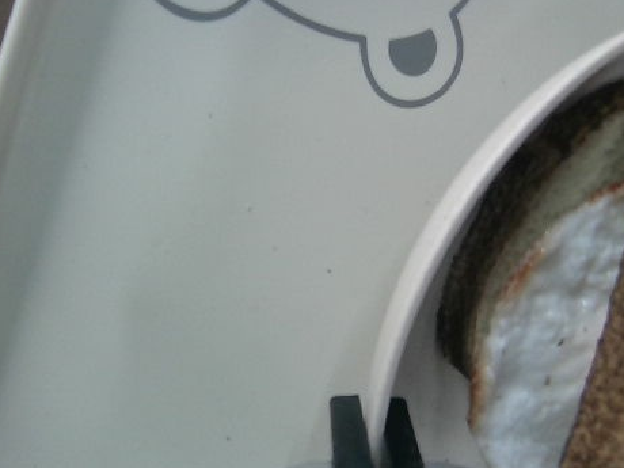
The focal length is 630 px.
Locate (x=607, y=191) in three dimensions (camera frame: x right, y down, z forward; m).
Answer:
(0.072, -0.010, 0.153)

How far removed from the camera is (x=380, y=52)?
193 millimetres

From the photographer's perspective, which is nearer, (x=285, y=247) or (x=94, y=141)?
(x=94, y=141)

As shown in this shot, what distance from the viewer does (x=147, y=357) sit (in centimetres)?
18.6

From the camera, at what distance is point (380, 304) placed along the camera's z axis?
212 millimetres

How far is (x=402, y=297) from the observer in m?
0.153

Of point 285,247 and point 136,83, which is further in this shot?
point 285,247

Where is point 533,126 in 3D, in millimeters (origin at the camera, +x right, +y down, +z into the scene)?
(55, -26, 154)

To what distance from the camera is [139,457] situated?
0.629 feet

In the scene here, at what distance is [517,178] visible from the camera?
16.1 centimetres

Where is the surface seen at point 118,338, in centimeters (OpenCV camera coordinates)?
(-5.5, 3.0, 18.2)

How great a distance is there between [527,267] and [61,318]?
12.4 cm

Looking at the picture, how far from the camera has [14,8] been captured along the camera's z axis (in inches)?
6.14

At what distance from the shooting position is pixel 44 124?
0.536 ft

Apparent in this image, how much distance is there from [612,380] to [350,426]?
6.5cm

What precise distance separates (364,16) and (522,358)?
10.8cm

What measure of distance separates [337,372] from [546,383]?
0.238 feet

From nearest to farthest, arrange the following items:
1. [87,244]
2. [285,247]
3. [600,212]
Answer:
[600,212] → [87,244] → [285,247]

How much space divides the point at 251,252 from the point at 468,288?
0.066 meters

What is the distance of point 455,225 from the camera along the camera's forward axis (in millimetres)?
151

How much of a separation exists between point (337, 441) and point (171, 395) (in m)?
0.073

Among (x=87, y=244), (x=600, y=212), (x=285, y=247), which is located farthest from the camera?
(x=285, y=247)

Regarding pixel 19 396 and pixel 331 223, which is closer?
pixel 19 396
